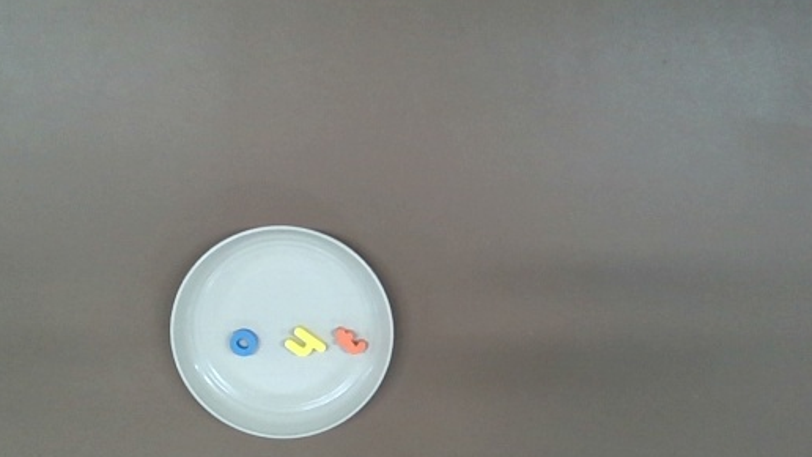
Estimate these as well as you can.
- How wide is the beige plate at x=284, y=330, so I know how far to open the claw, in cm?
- My estimate is 20.0 cm.
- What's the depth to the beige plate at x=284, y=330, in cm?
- Somewhere near 56.3 cm.
